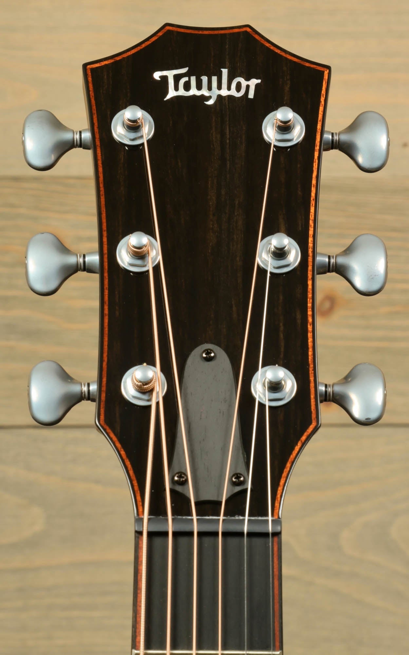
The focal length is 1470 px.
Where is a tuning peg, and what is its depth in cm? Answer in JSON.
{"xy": [54, 263], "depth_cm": 45.3}
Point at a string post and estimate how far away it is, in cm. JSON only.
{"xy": [142, 384], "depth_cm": 44.0}
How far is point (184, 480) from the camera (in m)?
0.437
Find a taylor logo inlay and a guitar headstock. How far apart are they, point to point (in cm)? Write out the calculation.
Taylor logo inlay: at (204, 89), depth: about 47.5 cm
Guitar headstock: at (208, 264), depth: about 45.8 cm
Gap in the image plane: about 5.7 cm
Depth gap = 47.5 - 45.8 = 1.7 cm
Straight-line distance = sqrt(gap in the image plane^2 + depth gap^2) = sqrt(5.7^2 + 1.7^2) = 5.9 cm
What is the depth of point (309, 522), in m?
0.585
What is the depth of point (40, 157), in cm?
46.7
